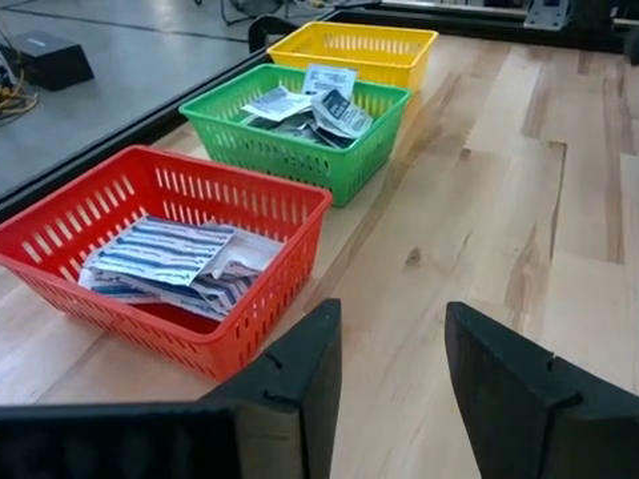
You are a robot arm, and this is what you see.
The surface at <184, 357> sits 215 millimetres from the camera.
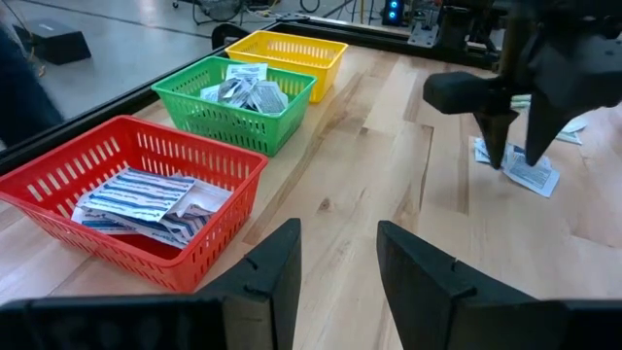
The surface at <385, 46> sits 659 millimetres from the camera.
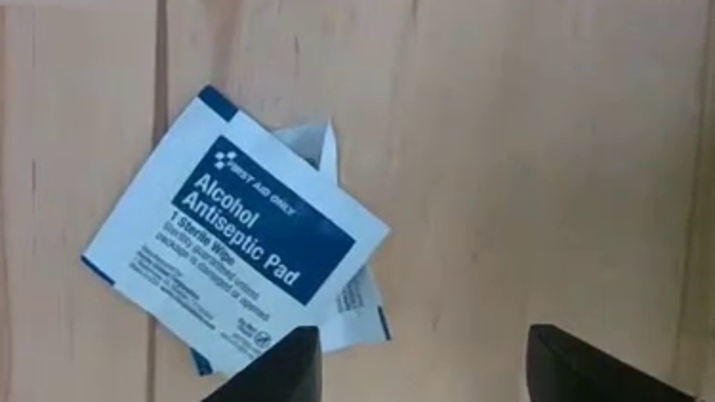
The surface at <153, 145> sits 141 millimetres from the camera.
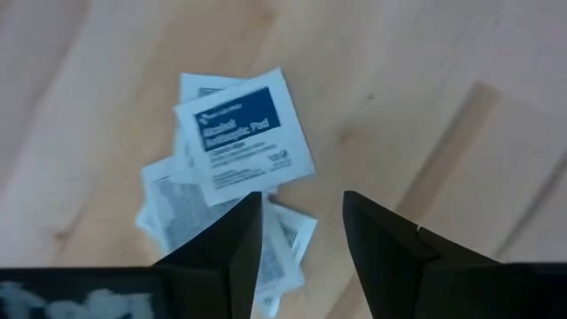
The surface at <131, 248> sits 143 millimetres from the camera.
